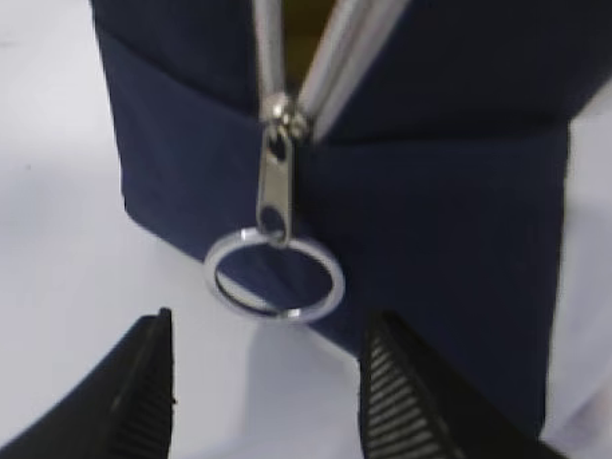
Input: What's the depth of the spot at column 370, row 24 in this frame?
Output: About 9.6 centimeters
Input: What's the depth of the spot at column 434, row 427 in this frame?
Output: About 8.2 centimeters
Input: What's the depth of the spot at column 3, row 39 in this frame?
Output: About 28.6 centimeters
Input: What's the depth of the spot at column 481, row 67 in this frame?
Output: About 10.1 centimeters
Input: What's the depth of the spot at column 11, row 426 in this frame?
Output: About 17.9 centimeters
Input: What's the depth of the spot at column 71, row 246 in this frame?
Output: About 21.6 centimeters
